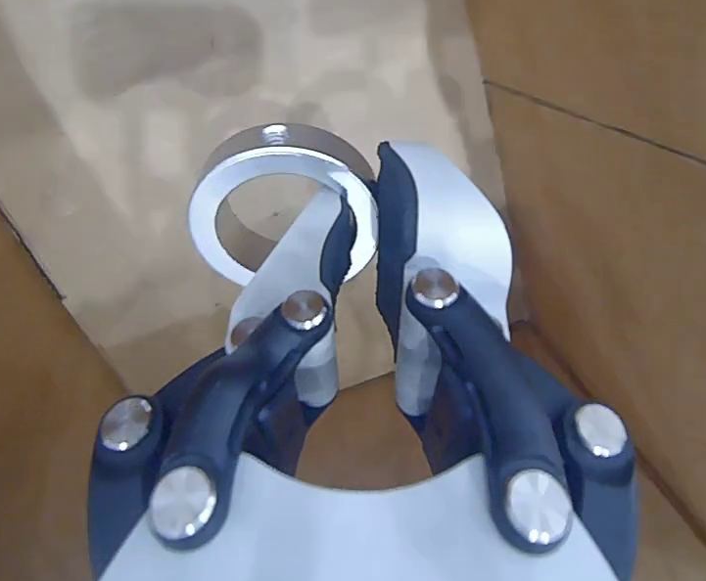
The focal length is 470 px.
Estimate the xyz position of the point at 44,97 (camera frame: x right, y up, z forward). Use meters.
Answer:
(-0.123, 0.074, 0.175)

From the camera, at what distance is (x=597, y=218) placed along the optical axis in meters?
0.15

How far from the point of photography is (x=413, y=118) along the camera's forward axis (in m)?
0.20

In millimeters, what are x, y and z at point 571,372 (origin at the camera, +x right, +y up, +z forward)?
(108, -41, 238)

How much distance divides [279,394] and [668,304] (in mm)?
120

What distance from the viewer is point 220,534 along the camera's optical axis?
64 millimetres

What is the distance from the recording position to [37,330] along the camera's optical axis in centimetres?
21.0

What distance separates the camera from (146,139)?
190 mm

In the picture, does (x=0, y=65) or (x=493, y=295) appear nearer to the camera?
(x=493, y=295)

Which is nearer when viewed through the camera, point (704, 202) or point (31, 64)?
point (704, 202)

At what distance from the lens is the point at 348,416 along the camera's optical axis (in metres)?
0.28

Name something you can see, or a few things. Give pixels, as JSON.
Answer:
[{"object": "metal ring", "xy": [202, 210]}]

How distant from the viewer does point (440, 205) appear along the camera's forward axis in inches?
3.97

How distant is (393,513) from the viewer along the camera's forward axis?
0.06m

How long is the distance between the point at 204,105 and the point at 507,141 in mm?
134

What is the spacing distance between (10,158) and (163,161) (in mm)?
59

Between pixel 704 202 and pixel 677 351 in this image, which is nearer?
pixel 704 202

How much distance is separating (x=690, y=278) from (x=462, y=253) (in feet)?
0.24
